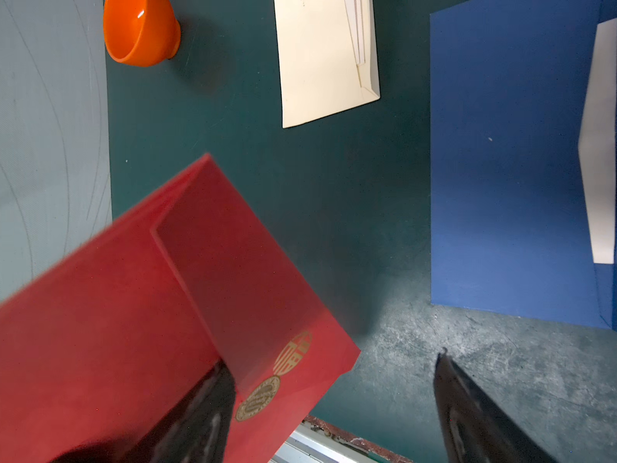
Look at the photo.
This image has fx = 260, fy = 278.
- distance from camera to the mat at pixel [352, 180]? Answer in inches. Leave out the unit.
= 9.6
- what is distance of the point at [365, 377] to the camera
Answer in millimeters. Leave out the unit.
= 245
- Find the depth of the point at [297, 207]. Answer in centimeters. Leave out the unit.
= 28.0
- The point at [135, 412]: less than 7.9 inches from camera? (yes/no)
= Yes.
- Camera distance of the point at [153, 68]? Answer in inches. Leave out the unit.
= 16.7
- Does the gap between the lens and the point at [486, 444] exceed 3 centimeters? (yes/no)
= Yes.
